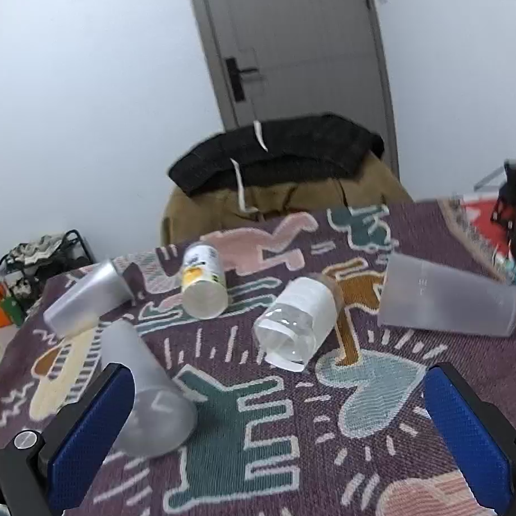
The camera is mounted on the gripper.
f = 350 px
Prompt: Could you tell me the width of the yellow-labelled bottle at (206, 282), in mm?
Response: 59 mm

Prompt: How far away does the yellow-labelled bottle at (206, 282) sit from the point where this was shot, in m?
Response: 0.434 m

